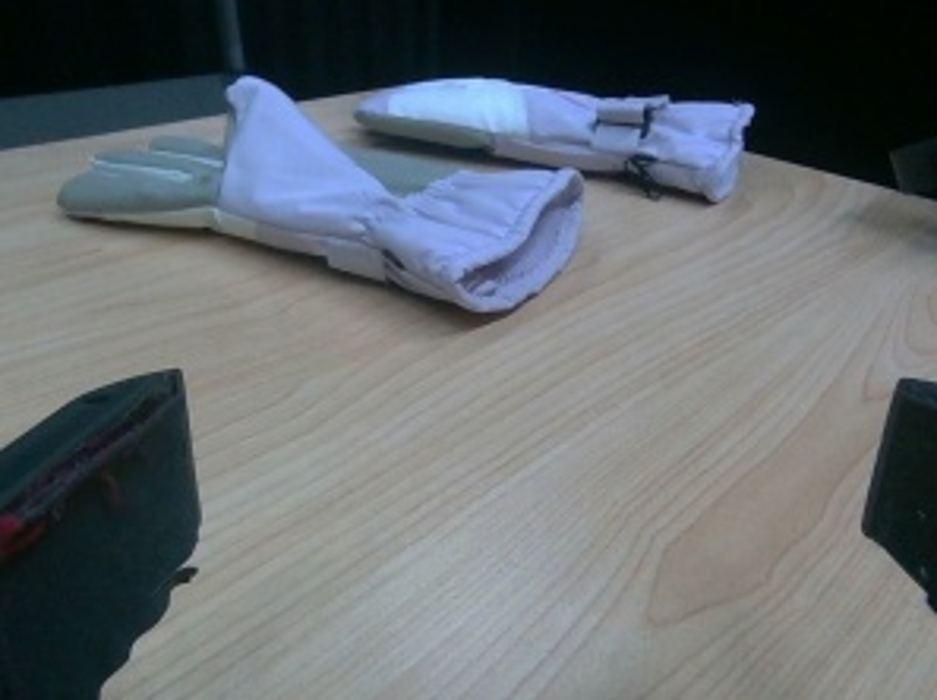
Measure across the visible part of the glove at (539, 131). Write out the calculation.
Physical size ≈ 23.3 cm
Edge pixels: (357, 111), (740, 154)
Apparent size = sqrt((740 - 357)^2 + (154 - 111)^2) = 385 px
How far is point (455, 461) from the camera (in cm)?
19.8
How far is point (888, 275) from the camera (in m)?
0.309
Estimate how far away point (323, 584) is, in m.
0.160
